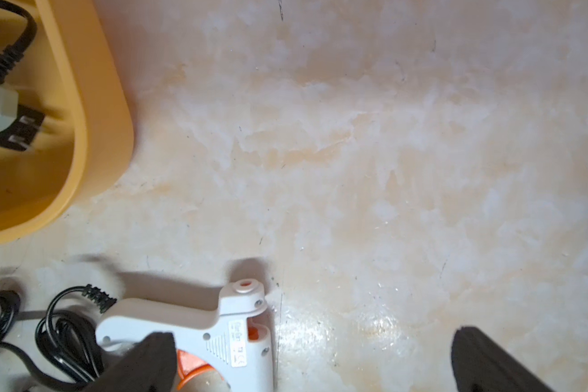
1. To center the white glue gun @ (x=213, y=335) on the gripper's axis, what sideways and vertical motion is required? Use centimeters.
6 centimeters to the left / 9 centimeters down
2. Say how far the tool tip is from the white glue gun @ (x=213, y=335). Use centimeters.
13 centimeters
